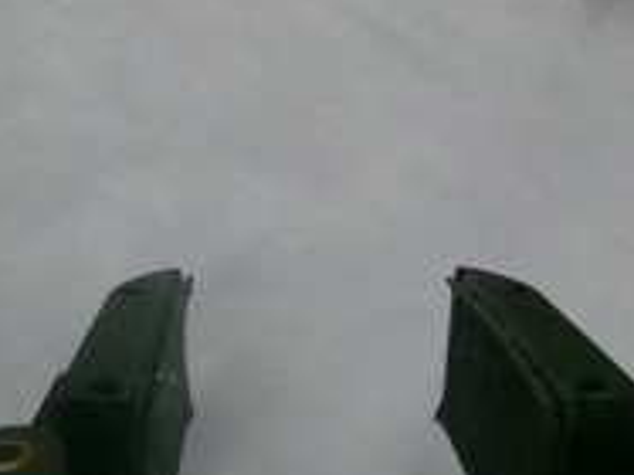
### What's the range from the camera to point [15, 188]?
I'd estimate 6.4 inches.

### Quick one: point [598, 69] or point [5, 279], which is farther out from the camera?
Probably point [598, 69].

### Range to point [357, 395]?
Roughly 6.4 inches.

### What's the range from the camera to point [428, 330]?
7.1 inches from the camera.

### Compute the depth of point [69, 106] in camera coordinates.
Roughly 7.1 inches from the viewpoint.

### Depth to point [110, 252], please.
It's roughly 6.3 inches from the lens.

